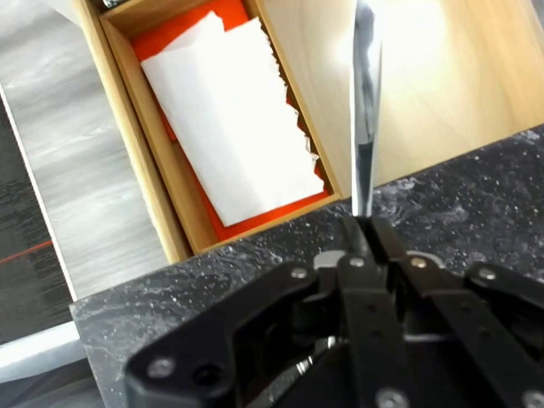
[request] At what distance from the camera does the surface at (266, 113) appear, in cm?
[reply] 43.2 centimetres
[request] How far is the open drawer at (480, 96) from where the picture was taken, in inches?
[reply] 16.6 inches
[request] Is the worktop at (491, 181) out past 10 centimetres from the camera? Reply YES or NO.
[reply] YES
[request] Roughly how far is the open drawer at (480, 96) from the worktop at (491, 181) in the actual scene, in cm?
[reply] 18.7 centimetres
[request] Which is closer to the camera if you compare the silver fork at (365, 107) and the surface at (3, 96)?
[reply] the silver fork at (365, 107)
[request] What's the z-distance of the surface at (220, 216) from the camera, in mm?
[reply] 443 millimetres
